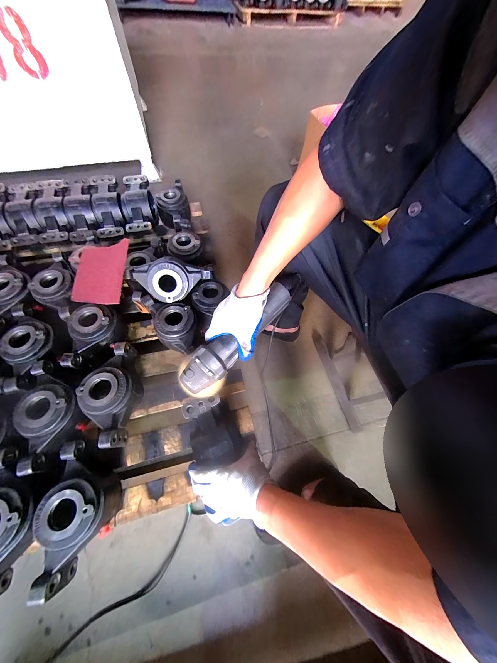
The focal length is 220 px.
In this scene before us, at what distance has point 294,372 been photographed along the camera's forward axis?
0.723 m

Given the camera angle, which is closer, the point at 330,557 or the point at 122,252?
the point at 330,557

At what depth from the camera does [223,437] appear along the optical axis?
0.434 meters

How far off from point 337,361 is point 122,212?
924 millimetres

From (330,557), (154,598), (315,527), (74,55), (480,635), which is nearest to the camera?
(480,635)

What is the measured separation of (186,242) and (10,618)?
969mm

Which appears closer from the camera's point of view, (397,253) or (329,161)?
(397,253)

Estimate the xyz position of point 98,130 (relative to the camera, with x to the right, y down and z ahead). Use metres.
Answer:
(-0.646, -0.868, 0.945)

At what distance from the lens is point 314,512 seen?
0.263 m

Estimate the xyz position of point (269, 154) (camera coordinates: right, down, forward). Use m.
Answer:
(0.130, -1.109, 1.369)

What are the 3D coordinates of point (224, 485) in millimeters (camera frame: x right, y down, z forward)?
(-41, 264, 376)

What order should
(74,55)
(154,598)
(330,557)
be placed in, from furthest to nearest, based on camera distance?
1. (74,55)
2. (154,598)
3. (330,557)

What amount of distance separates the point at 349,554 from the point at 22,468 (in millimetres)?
567

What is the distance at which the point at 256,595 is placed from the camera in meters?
0.495

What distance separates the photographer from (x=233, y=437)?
438mm

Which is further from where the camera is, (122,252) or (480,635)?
(122,252)

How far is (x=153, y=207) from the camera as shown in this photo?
82.1 cm

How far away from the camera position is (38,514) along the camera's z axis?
15.05 inches

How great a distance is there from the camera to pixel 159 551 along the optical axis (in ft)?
1.694

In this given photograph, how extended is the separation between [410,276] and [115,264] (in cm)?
58.0

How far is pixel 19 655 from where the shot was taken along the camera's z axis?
43.7 centimetres

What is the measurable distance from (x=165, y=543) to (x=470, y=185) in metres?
0.808

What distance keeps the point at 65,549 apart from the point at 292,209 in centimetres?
66.7
